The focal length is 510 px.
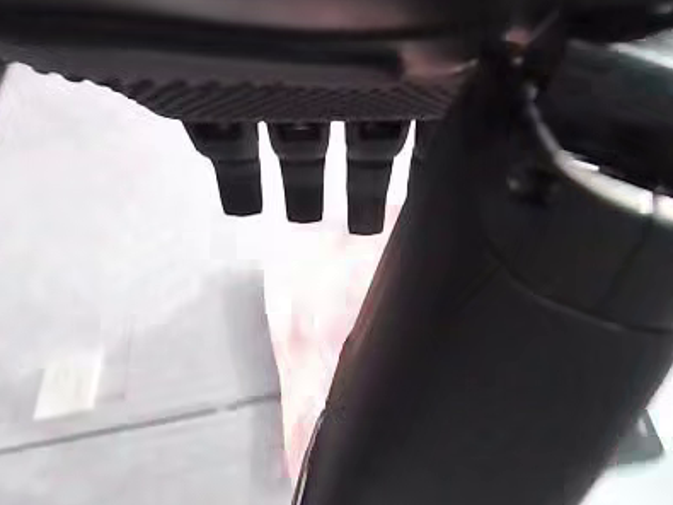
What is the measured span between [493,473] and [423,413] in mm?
13

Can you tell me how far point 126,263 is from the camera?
71.2 cm

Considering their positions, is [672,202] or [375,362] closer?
[672,202]

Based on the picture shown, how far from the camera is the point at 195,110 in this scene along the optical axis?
0.272ft

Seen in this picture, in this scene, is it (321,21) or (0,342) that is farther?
(0,342)

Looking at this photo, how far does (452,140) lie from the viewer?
55 mm

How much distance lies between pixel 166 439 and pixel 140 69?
590 millimetres

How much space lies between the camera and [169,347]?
0.631 m

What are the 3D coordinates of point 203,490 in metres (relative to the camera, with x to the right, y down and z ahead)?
(-0.137, 0.248, 0.545)

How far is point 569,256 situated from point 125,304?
2.300 feet

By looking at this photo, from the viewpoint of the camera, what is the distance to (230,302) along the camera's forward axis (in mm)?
630

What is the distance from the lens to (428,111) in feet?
0.243

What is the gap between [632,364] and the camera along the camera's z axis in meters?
0.054

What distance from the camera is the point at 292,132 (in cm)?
13.1

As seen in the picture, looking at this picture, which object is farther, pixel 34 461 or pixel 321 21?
pixel 34 461

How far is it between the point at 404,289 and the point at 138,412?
0.618 meters

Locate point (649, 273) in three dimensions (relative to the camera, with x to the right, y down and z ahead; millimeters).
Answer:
(30, 2, 48)

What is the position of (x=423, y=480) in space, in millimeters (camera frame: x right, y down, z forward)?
(13, 32, 74)

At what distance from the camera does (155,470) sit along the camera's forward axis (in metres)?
0.570

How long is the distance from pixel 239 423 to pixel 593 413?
54.7cm

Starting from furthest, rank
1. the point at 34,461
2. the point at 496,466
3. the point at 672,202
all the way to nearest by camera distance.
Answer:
the point at 34,461 → the point at 496,466 → the point at 672,202

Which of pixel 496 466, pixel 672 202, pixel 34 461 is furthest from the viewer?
pixel 34 461
